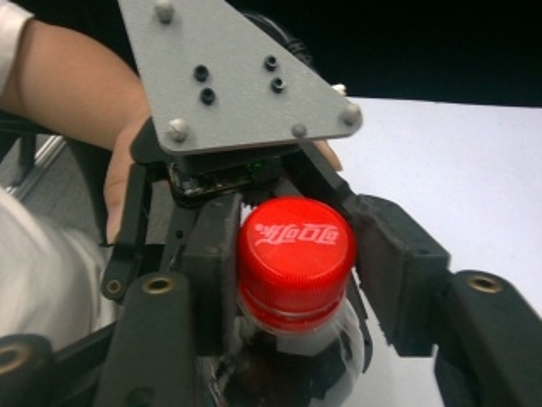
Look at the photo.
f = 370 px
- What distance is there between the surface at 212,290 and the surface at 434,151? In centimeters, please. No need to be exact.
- 41 centimeters
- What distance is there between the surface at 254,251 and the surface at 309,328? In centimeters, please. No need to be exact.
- 2 centimeters
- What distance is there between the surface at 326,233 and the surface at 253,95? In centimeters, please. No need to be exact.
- 5 centimeters
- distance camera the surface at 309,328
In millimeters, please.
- 89 millimeters
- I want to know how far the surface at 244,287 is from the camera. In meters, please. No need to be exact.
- 0.09 meters
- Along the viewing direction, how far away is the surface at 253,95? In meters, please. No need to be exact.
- 0.11 meters
